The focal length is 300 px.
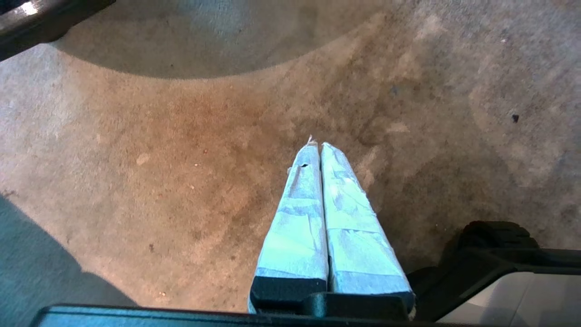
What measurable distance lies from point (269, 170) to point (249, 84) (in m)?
0.141

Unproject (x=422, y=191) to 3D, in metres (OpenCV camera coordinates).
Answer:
(0.226, 0.040, 0.502)

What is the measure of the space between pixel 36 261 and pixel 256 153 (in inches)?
15.28

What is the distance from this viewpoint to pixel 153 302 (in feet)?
1.583

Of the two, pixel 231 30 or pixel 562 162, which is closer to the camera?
pixel 231 30

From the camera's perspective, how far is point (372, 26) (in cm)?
47.9

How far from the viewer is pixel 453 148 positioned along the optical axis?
50.1 centimetres

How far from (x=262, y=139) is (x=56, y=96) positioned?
0.325 m

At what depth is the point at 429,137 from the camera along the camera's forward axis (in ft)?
1.630

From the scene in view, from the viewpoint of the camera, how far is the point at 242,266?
488 millimetres

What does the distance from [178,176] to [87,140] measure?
0.493 feet

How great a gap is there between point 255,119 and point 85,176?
11.16 inches

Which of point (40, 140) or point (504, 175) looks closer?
point (40, 140)

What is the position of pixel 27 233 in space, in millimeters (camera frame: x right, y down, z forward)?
(-416, 102, 463)

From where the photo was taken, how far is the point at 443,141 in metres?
0.499

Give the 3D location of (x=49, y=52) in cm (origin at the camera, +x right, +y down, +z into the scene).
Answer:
(-36.9, -17.7, 44.8)

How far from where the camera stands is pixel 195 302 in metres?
0.487

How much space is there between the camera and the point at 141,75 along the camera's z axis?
45.9 cm

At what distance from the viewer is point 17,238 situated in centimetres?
46.3

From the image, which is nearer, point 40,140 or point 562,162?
point 40,140

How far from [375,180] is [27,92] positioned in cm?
56.6
